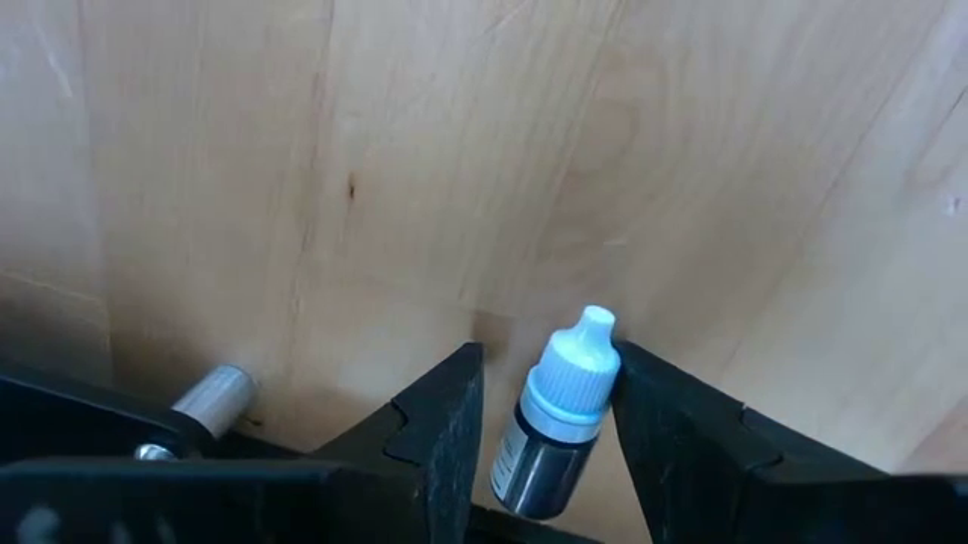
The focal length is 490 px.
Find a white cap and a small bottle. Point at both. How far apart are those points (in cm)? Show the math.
White cap: pixel (572, 375), depth ~ 9.3 cm
Small bottle: pixel (563, 405), depth ~ 9.5 cm
Gap in the image plane ~ 0.7 cm
Depth gap = 9.5 - 9.3 = 0.2 cm
Straight-line distance = sqrt(gap in the image plane**2 + depth gap**2) = sqrt(0.7**2 + 0.2**2) = 0.7 cm
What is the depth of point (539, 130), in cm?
8.8
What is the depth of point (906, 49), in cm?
7.7
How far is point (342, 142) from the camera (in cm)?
9.3
